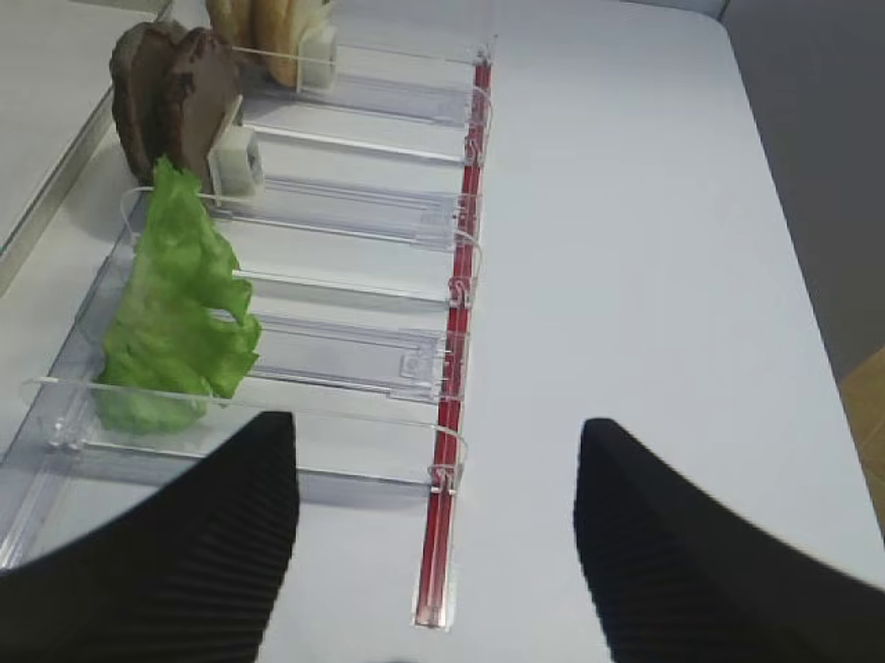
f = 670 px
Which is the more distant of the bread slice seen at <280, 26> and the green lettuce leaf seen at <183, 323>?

the bread slice

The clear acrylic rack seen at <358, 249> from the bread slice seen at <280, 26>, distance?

5.6 inches

